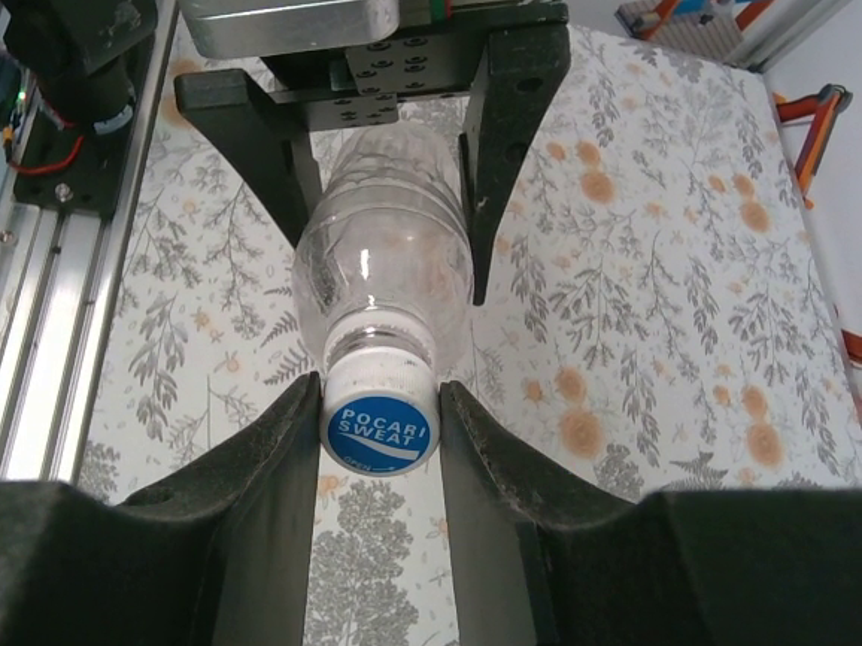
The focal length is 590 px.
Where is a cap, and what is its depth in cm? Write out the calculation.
Pixel: (379, 408)
Edges: (380, 346), (380, 476)
Span in the image = 476 - 346 = 130 px
True span ≈ 3.2 cm
Distance from the camera = focal length × true span / span in the image = 590 × 3.2 / 130 = 14.5 cm
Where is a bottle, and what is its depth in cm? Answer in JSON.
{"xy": [382, 275], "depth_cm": 17.1}
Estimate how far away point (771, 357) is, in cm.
58.4
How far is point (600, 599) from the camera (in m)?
0.05
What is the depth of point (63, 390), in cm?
39.9
